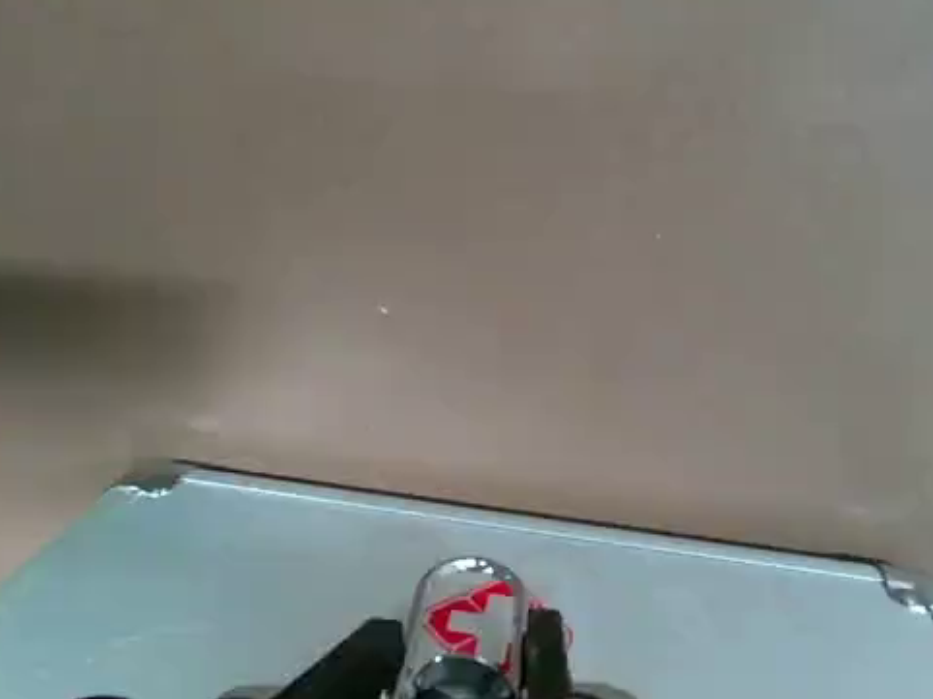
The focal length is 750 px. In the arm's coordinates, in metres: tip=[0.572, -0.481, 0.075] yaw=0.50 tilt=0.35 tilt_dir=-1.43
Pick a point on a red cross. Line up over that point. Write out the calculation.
Red cross: at (467, 622)
Where the gripper would land: (464, 635)
Offset right in the picture ≈ 0.000 m
Offset up in the picture ≈ 0.001 m
Picture right, in the arm's axes = (cos(yaw), sin(yaw)) = (cos(0.50), sin(0.50)) = (0.878, 0.479)
Picture up, in the arm's axes = (-sin(yaw), cos(yaw)) = (-0.479, 0.878)
Move = offset right × picture right + offset up × picture up = 0.000 × (0.878, 0.479) + 0.001 × (-0.479, 0.878) = (0.000, 0.001) m
New position = tip + move = (0.572, -0.481) + (0.000, 0.001) = (0.572, -0.480) m
Distance to move = √(0.000² + 0.001²) = 0.001 m
Lined up to begin with (within 0.02 m)? 0.001 < 0.02, so yes
